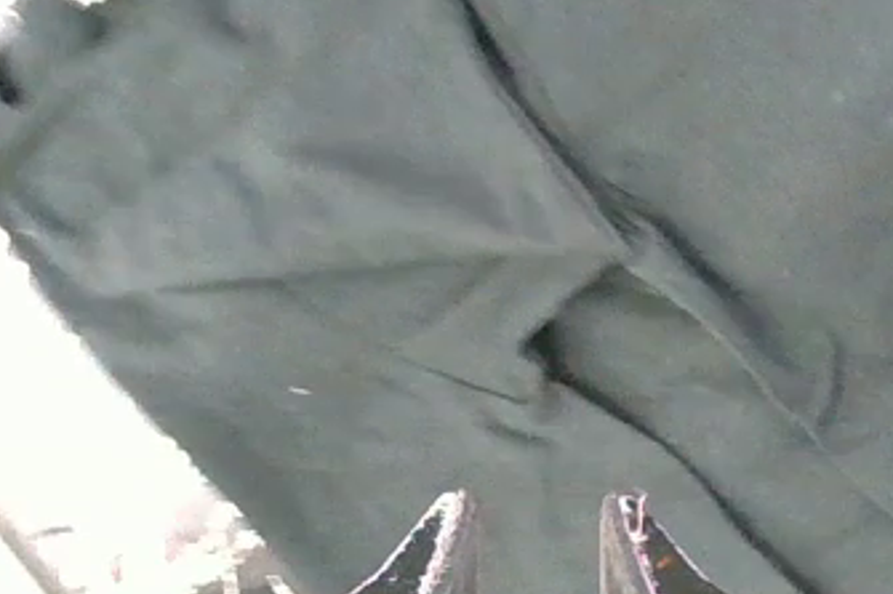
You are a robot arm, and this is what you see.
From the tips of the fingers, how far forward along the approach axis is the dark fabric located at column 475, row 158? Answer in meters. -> It's 0.181 meters.
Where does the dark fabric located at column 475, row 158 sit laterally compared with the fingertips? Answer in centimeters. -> Close to 2.0 centimeters left.
